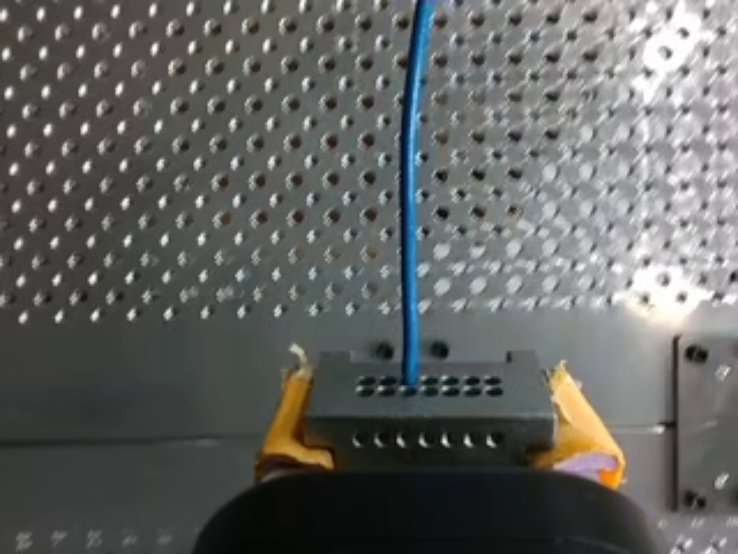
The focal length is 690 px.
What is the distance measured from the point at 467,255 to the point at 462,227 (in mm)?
15

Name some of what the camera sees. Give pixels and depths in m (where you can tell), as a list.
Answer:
- grey connector (430, 405): 0.122 m
- blue cable (411, 174)

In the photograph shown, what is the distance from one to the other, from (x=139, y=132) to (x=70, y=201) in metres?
0.053

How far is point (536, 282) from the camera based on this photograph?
0.376 m

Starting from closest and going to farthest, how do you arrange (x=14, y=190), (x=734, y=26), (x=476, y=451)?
(x=476, y=451) → (x=734, y=26) → (x=14, y=190)

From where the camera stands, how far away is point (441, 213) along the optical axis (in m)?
0.382

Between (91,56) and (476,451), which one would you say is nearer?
(476,451)

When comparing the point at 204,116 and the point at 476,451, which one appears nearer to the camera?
the point at 476,451

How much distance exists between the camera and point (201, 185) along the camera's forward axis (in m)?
0.386

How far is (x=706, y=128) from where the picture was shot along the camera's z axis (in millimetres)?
366

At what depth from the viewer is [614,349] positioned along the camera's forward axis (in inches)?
14.74

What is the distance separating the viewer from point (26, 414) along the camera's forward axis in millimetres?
399

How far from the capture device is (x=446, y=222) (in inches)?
14.87

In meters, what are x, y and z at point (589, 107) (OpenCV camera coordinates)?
(0.118, -0.091, 0.369)

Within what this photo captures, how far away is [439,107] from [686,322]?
179 mm

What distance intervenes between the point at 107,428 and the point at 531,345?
0.787ft

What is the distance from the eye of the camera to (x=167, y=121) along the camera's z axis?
38.5 cm

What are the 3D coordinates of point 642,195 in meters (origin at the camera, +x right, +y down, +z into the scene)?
(0.148, -0.045, 0.370)
